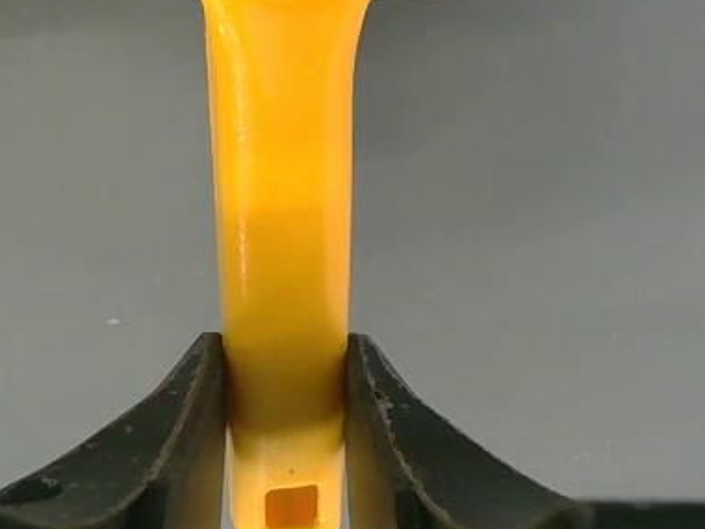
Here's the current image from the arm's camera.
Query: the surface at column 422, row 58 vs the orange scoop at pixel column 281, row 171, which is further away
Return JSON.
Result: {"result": "surface at column 422, row 58"}
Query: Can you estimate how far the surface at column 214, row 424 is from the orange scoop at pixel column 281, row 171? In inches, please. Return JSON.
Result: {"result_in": 1.5}
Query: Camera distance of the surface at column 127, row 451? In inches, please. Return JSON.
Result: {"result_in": 3.3}
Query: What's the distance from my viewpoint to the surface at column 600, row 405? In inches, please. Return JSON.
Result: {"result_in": 13.8}
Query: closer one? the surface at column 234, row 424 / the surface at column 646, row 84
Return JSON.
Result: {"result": "surface at column 234, row 424"}
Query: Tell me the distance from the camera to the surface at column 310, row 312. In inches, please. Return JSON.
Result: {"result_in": 4.8}
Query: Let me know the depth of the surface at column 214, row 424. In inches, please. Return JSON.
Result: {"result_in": 4.2}
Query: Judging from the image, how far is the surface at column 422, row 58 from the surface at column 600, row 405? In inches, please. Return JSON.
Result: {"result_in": 8.6}
